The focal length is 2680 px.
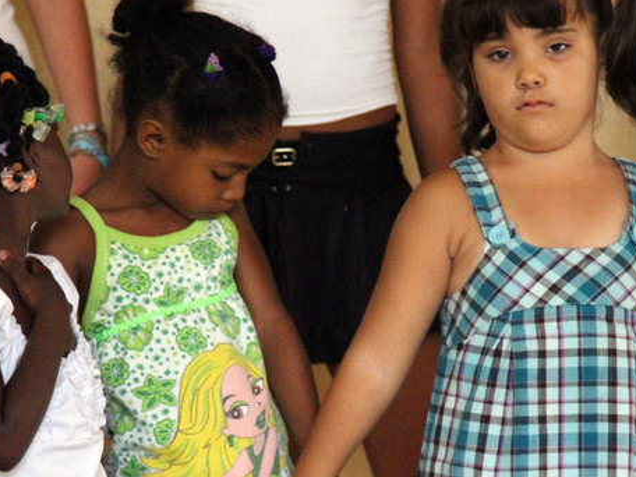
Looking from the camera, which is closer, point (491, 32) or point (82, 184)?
point (491, 32)

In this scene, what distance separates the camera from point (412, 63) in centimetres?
555

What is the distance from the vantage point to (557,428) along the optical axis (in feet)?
13.8

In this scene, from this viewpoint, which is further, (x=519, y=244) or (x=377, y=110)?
(x=377, y=110)

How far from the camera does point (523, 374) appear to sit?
167 inches

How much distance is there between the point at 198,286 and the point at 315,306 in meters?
0.83

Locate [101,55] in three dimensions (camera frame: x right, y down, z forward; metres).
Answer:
(-0.56, -0.47, 6.91)

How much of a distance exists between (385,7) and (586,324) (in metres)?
1.44

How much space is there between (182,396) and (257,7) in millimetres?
1216

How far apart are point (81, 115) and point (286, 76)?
449 mm

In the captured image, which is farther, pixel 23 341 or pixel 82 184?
pixel 82 184

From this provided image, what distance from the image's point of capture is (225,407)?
447 cm

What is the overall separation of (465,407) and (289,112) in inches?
46.7

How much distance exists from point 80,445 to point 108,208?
569 mm

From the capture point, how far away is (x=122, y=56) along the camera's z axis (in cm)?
471

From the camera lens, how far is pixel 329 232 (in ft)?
17.3

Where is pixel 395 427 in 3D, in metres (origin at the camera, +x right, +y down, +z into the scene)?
(0.16, 0.39, 5.57)

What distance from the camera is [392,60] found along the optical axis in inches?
233

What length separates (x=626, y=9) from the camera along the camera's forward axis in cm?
463

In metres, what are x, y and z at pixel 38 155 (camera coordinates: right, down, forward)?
(-0.45, -0.13, 4.29)

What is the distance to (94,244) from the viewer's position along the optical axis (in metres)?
4.44
